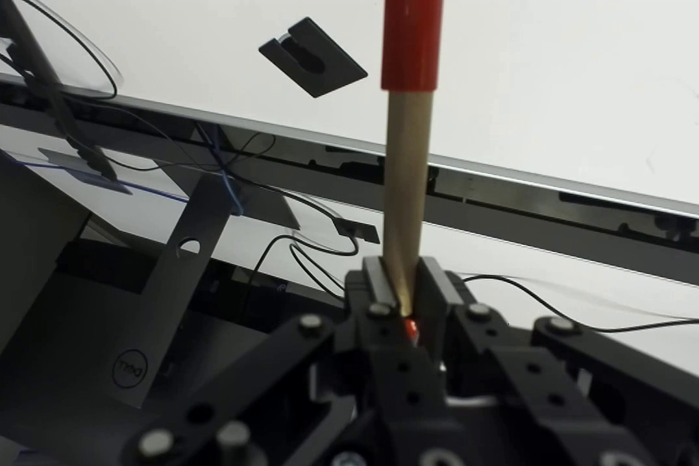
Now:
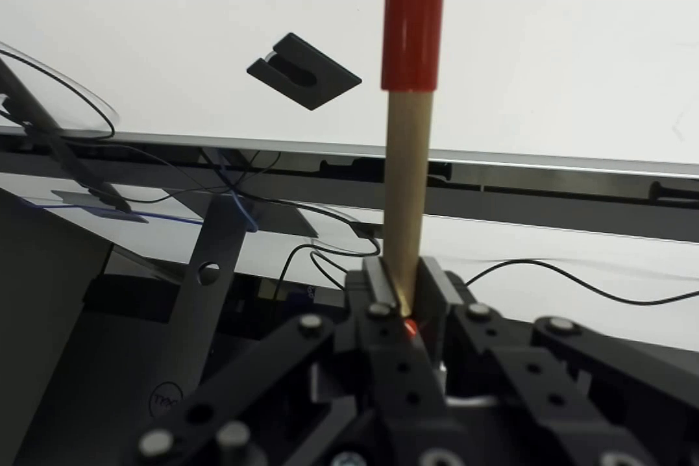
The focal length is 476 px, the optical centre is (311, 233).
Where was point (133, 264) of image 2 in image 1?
[108, 235]
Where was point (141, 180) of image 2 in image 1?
[134, 148]
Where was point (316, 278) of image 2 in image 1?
[292, 272]
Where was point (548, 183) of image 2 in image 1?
[527, 203]
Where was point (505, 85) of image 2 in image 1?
[502, 98]
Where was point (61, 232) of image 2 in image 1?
[41, 193]
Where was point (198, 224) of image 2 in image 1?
[182, 202]
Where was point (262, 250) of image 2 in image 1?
[241, 237]
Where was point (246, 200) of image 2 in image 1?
[235, 182]
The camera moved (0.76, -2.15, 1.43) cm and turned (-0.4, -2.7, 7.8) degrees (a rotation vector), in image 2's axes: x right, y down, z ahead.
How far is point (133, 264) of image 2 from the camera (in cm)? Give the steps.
Match in image 1: (108, 235)
Lens distortion: small
Corrected for the turn = (108, 235) rotated by (0.4, 2.7, -7.8) degrees = (136, 257)
Shift in y = 257 - 264 = -7 px, too small to triangulate
Depth by eye ≈ 177.0 cm
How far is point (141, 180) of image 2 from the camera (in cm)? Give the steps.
Match in image 1: (134, 148)
Lens distortion: small
Corrected for the turn = (134, 148) rotated by (0.4, 2.7, -7.8) degrees = (149, 169)
Shift in y = 169 - 180 = -11 px
Pixels from centre = 169 - 233 = -64 px
Depth = (focal length · move down - pixels from centre · move ahead) / shift = (476 · (-2.15) - (-64) · 1.43) / (-11) = (-1023.4 - (-91.52)) / (-11) = -931.88 / (-11) = 84.7 cm
